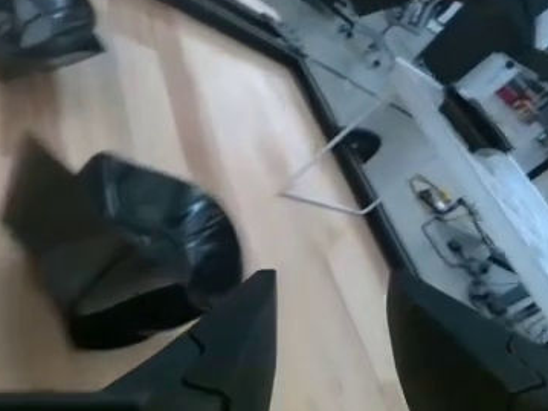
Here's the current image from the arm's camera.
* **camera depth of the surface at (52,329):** 239 mm
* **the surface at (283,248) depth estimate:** 393 mm
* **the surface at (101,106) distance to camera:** 365 mm
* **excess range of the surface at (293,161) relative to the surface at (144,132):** 116 mm
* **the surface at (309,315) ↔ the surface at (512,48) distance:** 234 mm
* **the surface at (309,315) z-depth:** 360 mm
